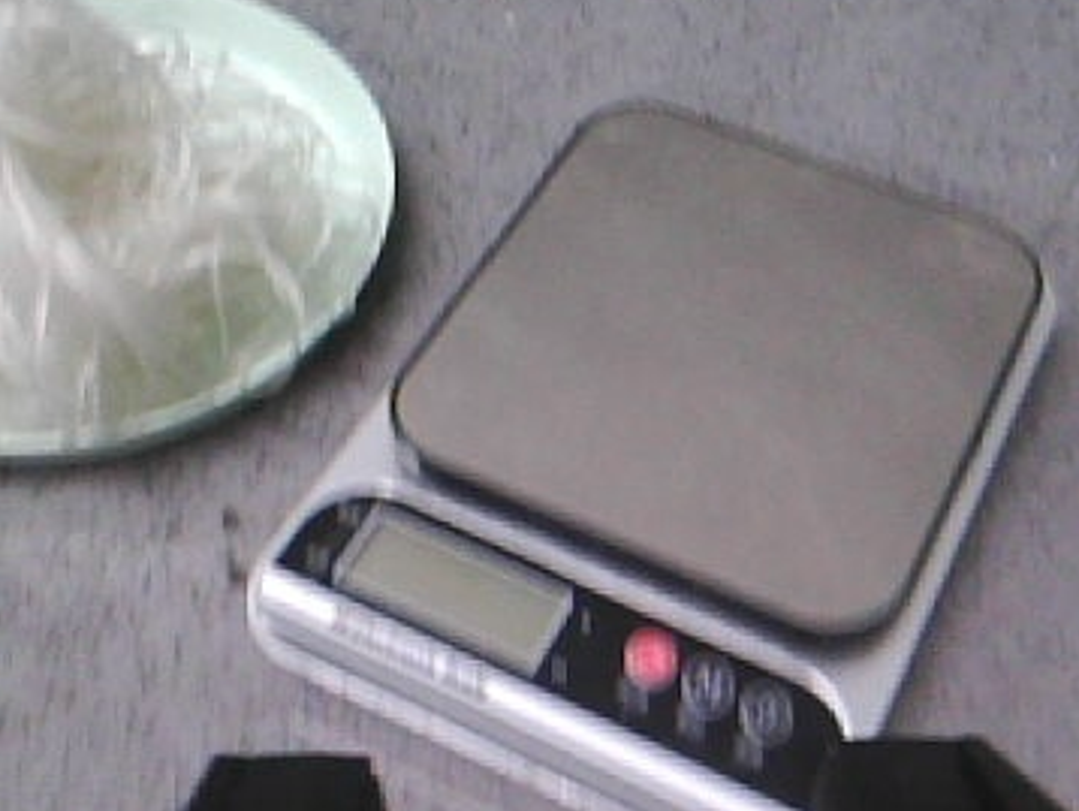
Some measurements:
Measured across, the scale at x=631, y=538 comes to 5.5 in.
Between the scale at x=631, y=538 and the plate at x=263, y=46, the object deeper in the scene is the plate.
